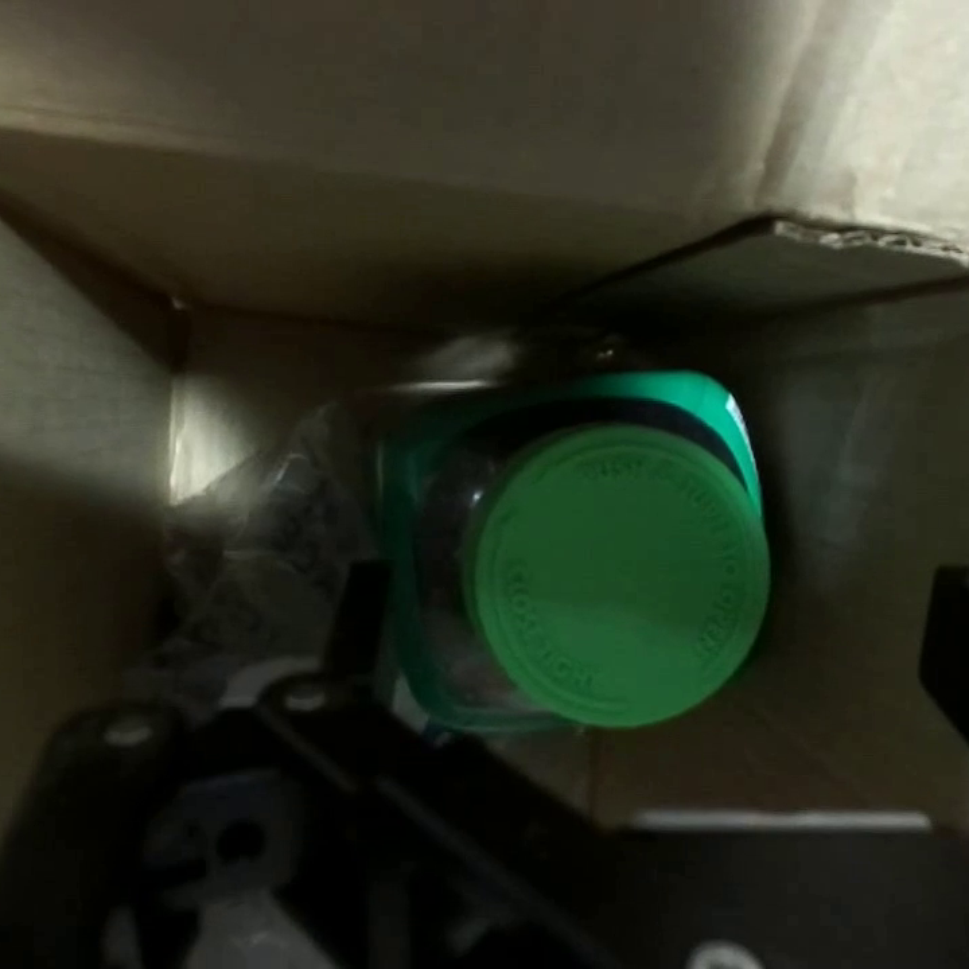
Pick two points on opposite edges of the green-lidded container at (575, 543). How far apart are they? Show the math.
Physical size ≈ 7.1 cm
Edge pixels: (557, 383), (594, 724)
Size in pixels = √((594 - 557)² + (724 - 383)²) = 343 px
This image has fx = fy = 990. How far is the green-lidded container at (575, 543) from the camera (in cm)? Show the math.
Distance from the camera = focal length × physical size / size in pixels = 990 × 7.1 / 343 = 20.5 cm
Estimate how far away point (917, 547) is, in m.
0.173
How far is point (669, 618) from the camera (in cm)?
19.1
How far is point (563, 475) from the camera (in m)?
0.187
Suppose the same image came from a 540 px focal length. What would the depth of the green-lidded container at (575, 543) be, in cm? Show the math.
Distance from the camera = focal length × physical size / size in pixels = 540 × 7.1 / 343 = 11.2 cm
